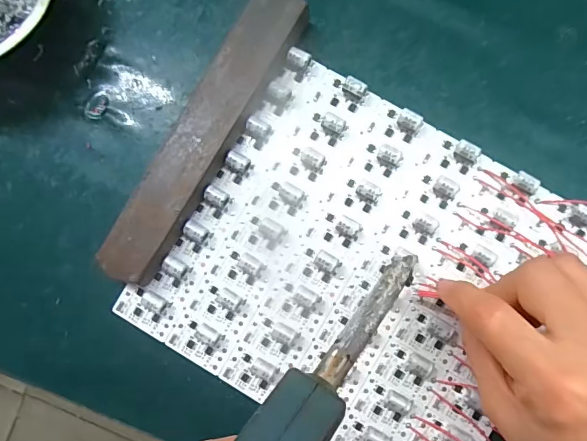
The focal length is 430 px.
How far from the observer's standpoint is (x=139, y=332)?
26.5cm

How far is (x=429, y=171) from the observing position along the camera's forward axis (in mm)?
271

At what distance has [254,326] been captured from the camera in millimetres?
263

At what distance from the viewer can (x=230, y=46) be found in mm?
274

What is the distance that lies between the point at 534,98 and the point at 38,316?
1.134 ft

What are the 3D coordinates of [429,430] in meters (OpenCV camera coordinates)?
(0.082, 0.127, 0.248)

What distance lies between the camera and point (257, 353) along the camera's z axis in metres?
0.26

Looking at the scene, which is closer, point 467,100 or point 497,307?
point 497,307

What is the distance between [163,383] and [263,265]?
0.323ft

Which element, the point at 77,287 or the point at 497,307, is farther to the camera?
the point at 77,287

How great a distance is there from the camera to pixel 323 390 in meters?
0.16

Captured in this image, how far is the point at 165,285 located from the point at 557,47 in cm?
29.1

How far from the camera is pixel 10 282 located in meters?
0.27

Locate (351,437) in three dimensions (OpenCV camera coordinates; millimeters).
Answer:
(35, 133, 251)

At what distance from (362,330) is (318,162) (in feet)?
0.38

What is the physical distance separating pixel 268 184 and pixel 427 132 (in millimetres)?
105

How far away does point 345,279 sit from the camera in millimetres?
265

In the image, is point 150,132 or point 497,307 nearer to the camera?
point 497,307

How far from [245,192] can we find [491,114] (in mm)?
164

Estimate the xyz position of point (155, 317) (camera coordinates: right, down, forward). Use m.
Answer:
(-0.088, 0.062, 0.266)

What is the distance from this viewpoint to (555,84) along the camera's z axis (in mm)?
279
